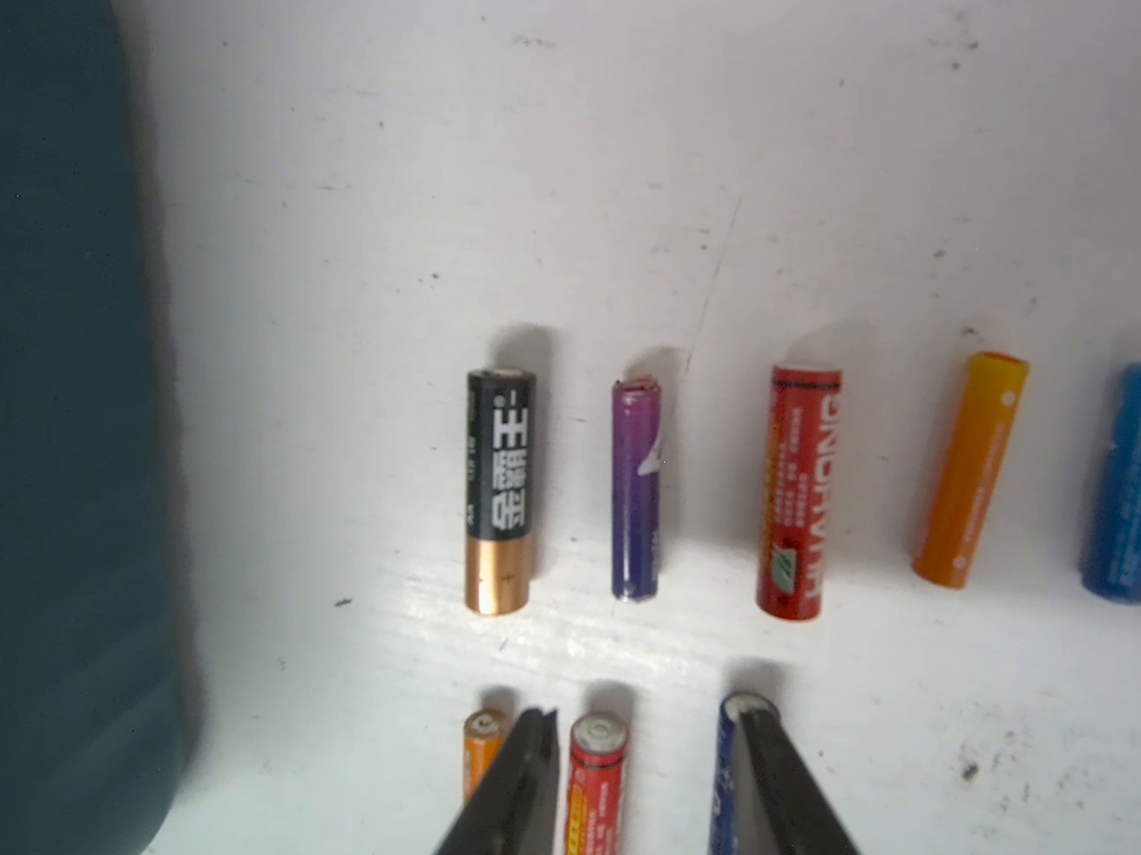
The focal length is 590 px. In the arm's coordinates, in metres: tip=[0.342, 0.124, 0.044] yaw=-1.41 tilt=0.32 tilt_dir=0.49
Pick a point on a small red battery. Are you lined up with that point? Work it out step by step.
Small red battery: at (595, 814)
Where the gripper would land: (652, 624)
Gap right in the image ≈ -0.012 m
Gap up in the image ≈ -0.037 m
Image right, in the arm's axes = (cos(yaw), sin(yaw)) = (cos(-1.41), sin(-1.41)) = (0.160, -0.987)
Image up, in the arm's axes = (-sin(yaw), cos(yaw)) = (0.987, 0.160)
Move = gap right × image right + gap up × image up = -0.012 × (0.160, -0.987) + (-0.037) × (0.987, 0.160) = (-0.038, 0.006) m
New position = tip + move = (0.342, 0.124) + (-0.038, 0.006) = (0.304, 0.130) m
Distance to move = √((-0.038)² + 0.006²) = 0.038 m
Lined up (within 0.02 m)? 0.038 ≥ 0.02, so no
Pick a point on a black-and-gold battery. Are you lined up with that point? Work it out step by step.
Black-and-gold battery: at (502, 491)
Where the gripper would land: (652, 624)
Gap right in the image ≈ -0.029 m
Gap up in the image ≈ 0.031 m
Image right, in the arm's axes = (cos(yaw), sin(yaw)) = (cos(-1.41), sin(-1.41)) = (0.160, -0.987)
Image up, in the arm's axes = (-sin(yaw), cos(yaw)) = (0.987, 0.160)
Move = gap right × image right + gap up × image up = -0.029 × (0.160, -0.987) + 0.031 × (0.987, 0.160) = (0.026, 0.034) m
New position = tip + move = (0.342, 0.124) + (0.026, 0.034) = (0.368, 0.158) m
Distance to move = √(0.026² + 0.034²) = 0.043 m
Lined up (within 0.02 m)? 0.043 ≥ 0.02, so no
